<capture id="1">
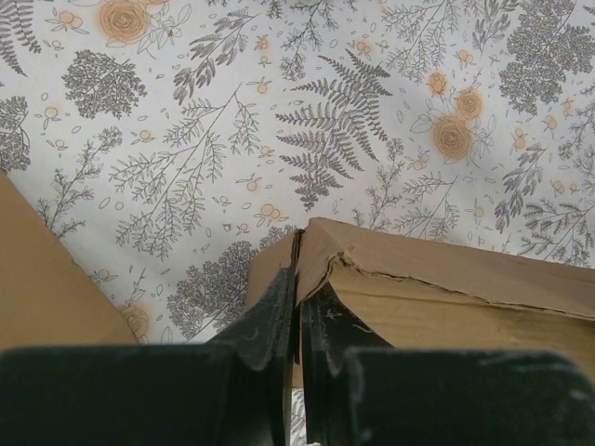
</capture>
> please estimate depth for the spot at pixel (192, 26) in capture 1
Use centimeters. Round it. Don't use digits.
Thirty-five centimetres.
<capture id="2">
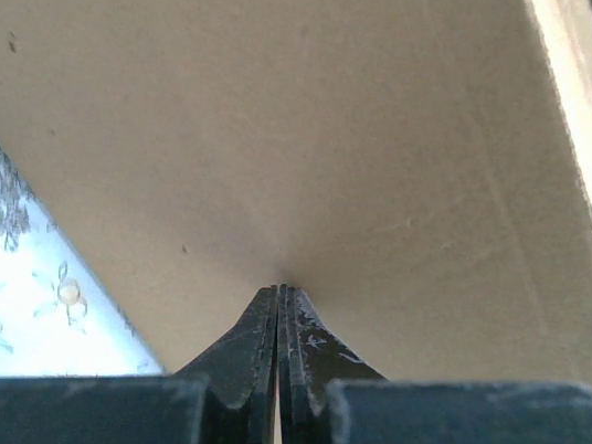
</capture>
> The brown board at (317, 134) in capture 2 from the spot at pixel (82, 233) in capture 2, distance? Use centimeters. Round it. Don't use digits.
Twelve centimetres.
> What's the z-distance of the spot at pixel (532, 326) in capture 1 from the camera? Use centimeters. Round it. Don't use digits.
Eighteen centimetres.
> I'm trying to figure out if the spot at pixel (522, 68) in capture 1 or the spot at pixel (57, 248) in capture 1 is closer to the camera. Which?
The spot at pixel (57, 248) in capture 1.
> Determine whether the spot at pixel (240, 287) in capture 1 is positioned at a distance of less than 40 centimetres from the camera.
Yes.
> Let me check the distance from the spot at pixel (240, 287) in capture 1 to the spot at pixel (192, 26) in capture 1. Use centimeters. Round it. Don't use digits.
Twenty-three centimetres.
